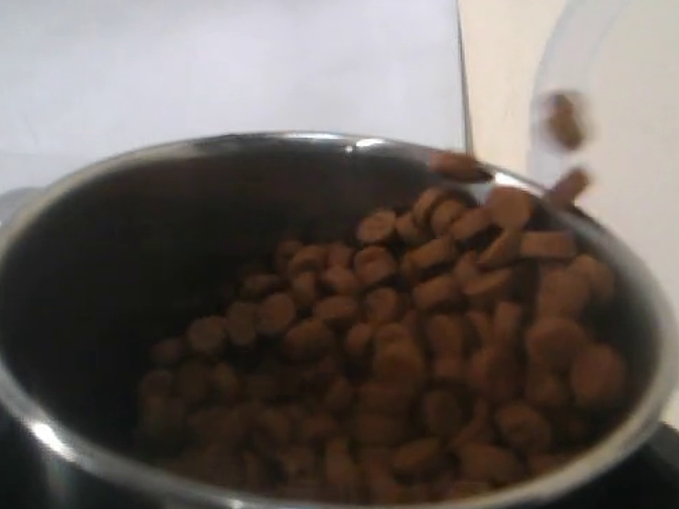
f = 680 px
Between point (598,249) and point (415,66), the more distant from the lens is point (415,66).
From the lens, point (280,79) is about 14.5 in away.
The estimated distance from point (415,66) to point (31,424) is 14.5 in.
Comparing how far point (184,116) and point (598,374) are from the camera, the farther is point (184,116).
Point (31,424) sits 2.8 in from the camera.
